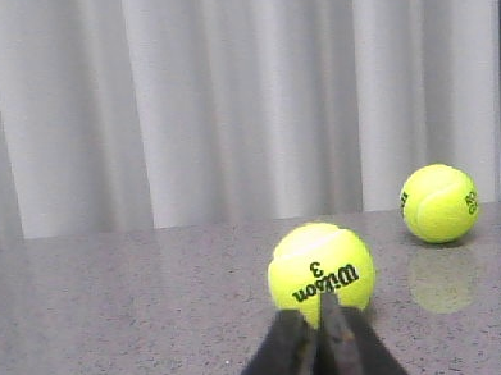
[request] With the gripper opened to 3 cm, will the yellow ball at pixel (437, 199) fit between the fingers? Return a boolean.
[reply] false
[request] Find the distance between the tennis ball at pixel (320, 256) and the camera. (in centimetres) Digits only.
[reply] 37.5
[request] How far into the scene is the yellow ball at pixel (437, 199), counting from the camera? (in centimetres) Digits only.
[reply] 51.5
